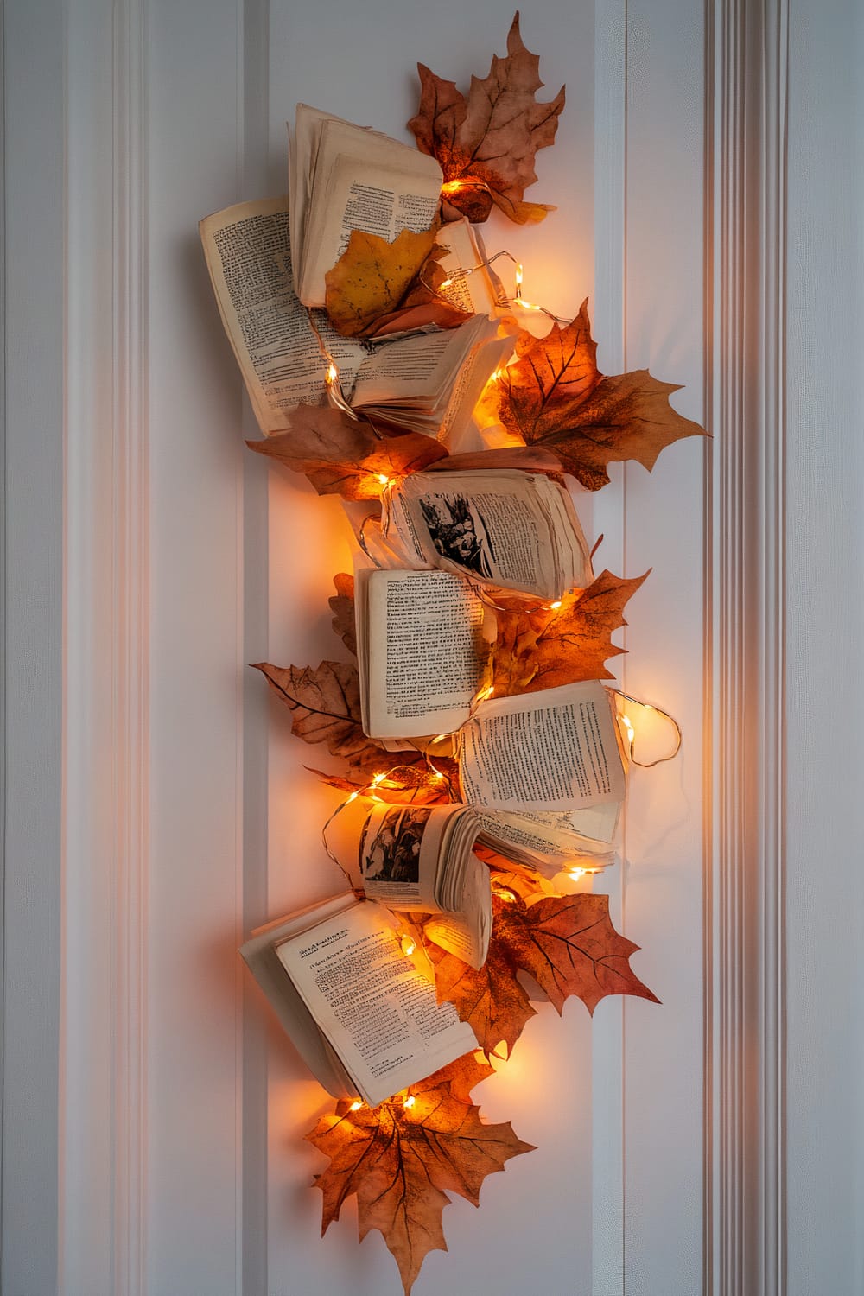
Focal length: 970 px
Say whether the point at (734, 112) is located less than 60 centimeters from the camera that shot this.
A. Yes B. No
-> B
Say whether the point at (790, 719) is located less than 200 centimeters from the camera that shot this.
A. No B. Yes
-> B
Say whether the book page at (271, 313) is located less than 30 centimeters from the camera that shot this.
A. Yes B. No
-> B
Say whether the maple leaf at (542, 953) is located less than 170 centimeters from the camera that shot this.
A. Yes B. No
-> A
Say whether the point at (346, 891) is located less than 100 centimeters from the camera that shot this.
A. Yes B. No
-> A
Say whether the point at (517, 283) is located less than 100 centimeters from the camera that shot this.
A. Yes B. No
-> A
